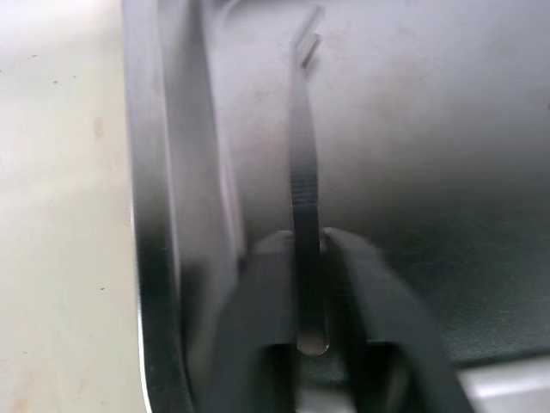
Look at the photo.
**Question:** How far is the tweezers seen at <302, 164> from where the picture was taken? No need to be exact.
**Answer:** About 12 cm from the camera.

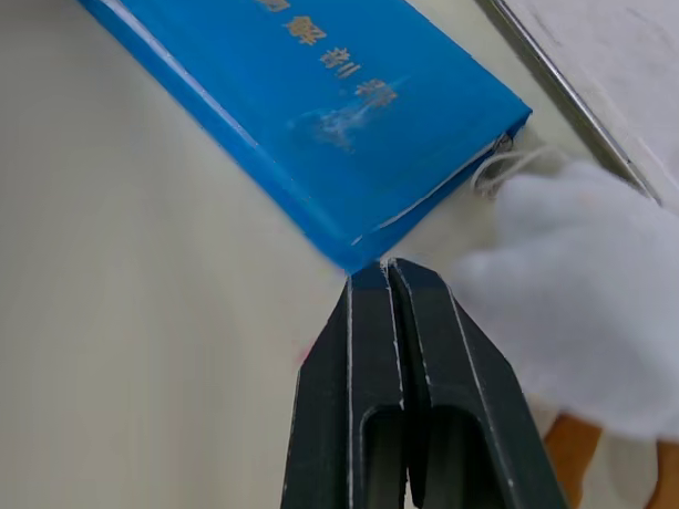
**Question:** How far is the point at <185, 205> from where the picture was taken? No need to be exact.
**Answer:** About 14 cm from the camera.

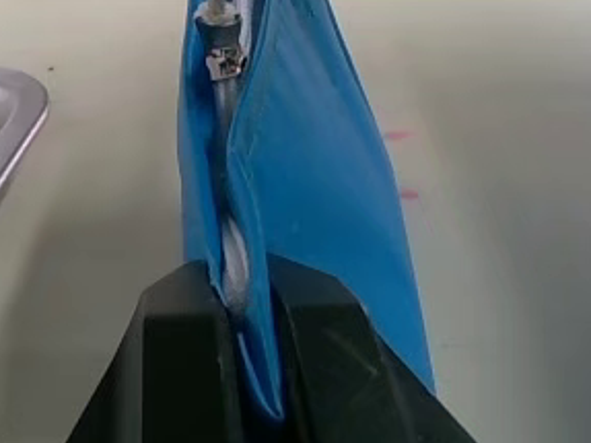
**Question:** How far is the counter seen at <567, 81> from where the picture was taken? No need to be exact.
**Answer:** About 28 cm from the camera.

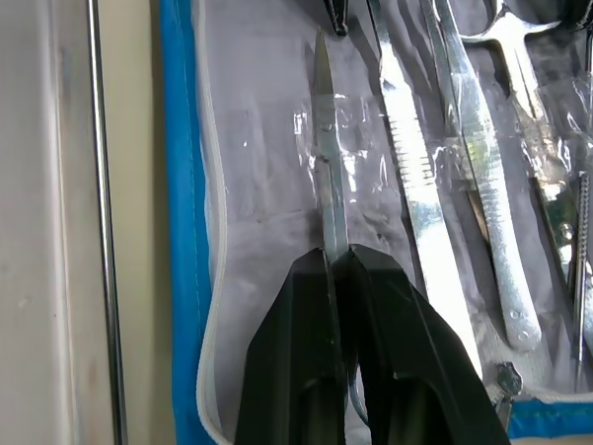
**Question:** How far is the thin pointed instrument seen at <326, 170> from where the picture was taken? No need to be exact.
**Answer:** About 12 cm from the camera.

